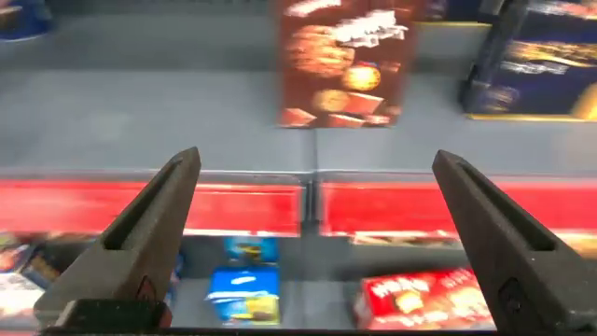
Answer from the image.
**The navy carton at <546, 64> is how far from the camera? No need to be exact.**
22 cm

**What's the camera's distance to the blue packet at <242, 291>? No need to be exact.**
46 cm

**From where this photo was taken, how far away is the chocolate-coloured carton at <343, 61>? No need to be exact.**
21 cm

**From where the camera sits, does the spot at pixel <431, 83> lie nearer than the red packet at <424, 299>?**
yes

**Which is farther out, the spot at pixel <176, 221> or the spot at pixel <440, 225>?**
the spot at pixel <440, 225>

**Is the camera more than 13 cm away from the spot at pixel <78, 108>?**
yes

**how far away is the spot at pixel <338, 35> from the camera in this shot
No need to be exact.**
20 cm

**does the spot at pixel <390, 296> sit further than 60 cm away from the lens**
no

